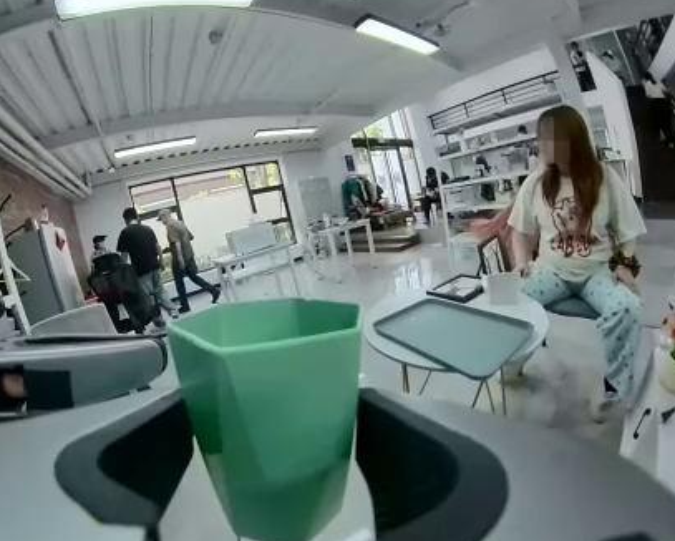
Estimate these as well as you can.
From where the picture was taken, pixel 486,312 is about 0.6 metres away.
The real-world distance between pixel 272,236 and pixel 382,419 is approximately 2.5 metres.
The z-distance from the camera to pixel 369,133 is 5.1 metres.
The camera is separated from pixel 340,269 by 4.1 metres.
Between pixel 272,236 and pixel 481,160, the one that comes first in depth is pixel 272,236.
